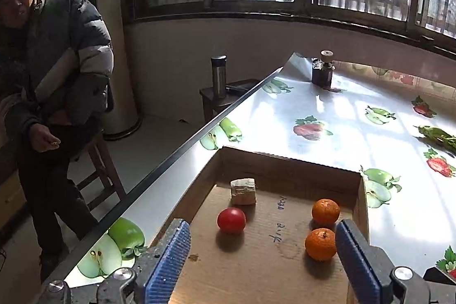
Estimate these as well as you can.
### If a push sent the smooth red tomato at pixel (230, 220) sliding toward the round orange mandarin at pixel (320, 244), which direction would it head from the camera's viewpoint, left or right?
right

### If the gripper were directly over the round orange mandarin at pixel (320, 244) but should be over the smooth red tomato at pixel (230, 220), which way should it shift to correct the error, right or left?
left

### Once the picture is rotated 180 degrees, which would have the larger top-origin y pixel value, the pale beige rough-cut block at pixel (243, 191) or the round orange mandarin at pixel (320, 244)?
the pale beige rough-cut block

